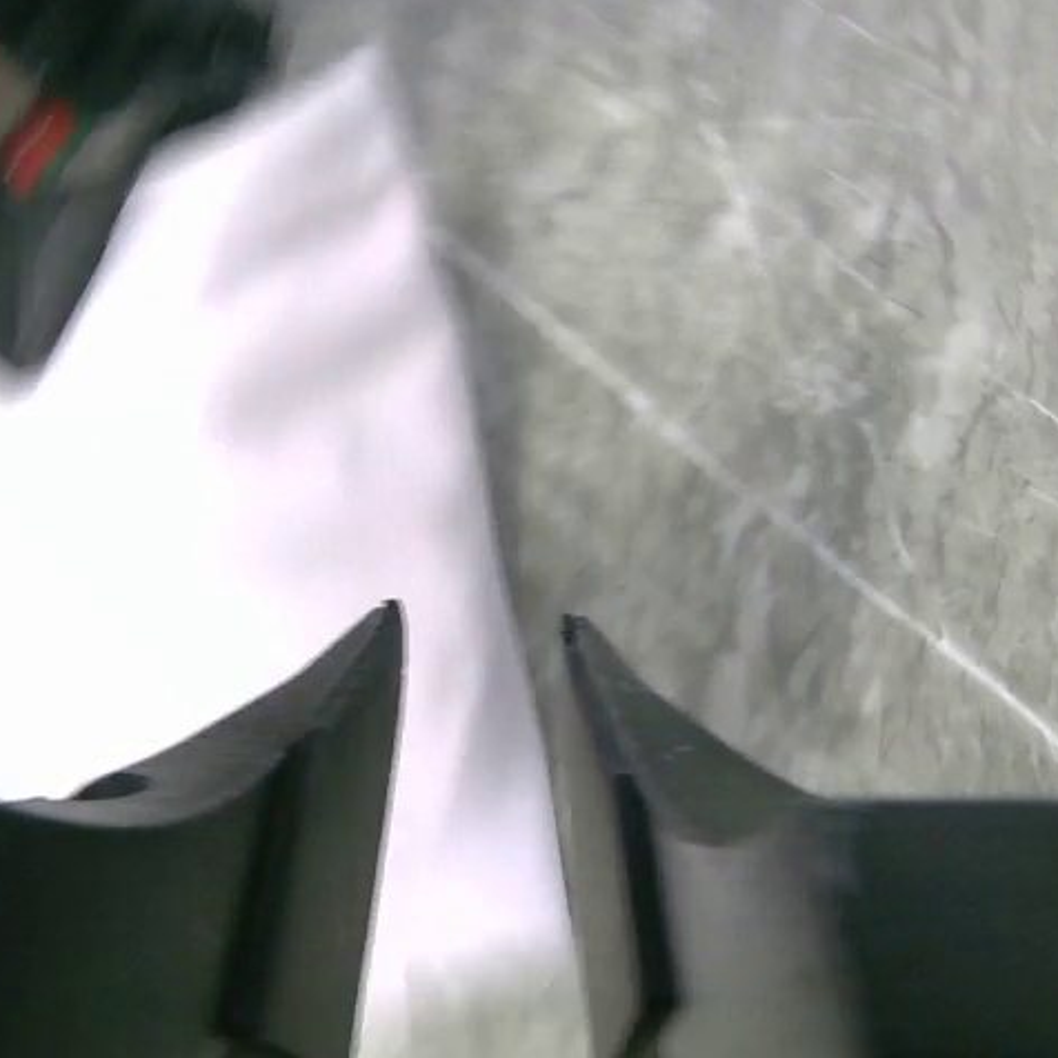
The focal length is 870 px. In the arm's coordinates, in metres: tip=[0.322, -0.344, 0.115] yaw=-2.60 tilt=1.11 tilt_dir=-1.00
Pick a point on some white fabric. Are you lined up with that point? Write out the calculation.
White fabric: at (61, 574)
Spot straight below the gripper: (514, 672)
Gap right in the image: about -0.135 m
Gap up in the image: about 0.026 m
Image right, in the arm's axes = (cos(yaw), sin(yaw)) = (cos(-2.60), sin(-2.60)) = (-0.857, -0.516)
Image up, in the arm's axes = (-sin(yaw), cos(yaw)) = (0.516, -0.857)
Move = gap right * image right + gap up * image up = -0.135 * (-0.857, -0.516) + 0.026 * (0.516, -0.857) = (0.129, 0.047) m
New position = tip + move = (0.322, -0.344) + (0.129, 0.047) = (0.451, -0.297) m
Length of the move = sqrt(0.129^2 + 0.047^2) = 0.137 m
Lined up (within 0.02 m)? 0.137 >= 0.02, so no
